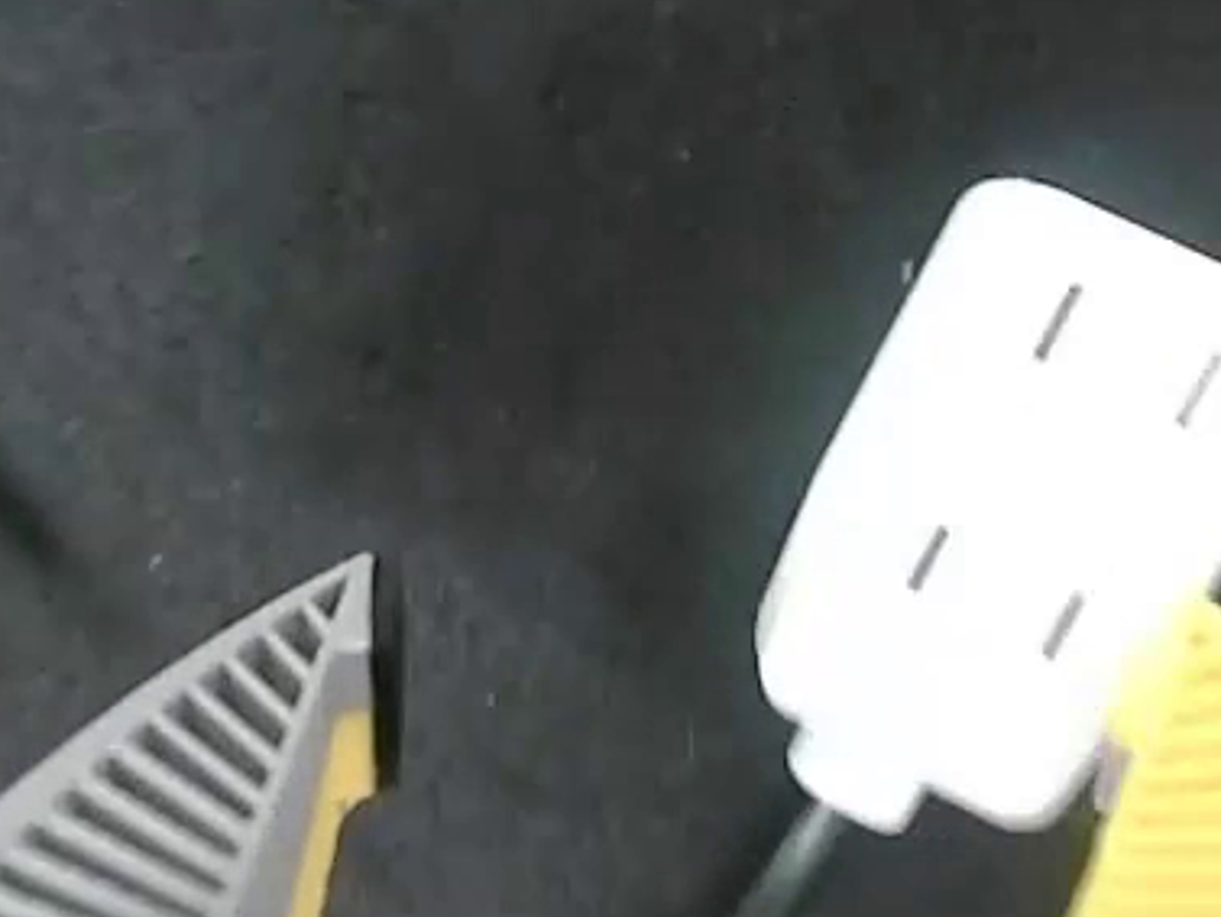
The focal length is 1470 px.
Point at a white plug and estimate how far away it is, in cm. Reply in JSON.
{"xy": [1086, 413], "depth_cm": 12.0}
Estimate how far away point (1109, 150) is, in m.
0.137
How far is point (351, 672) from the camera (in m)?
0.109
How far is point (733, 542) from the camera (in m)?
0.144
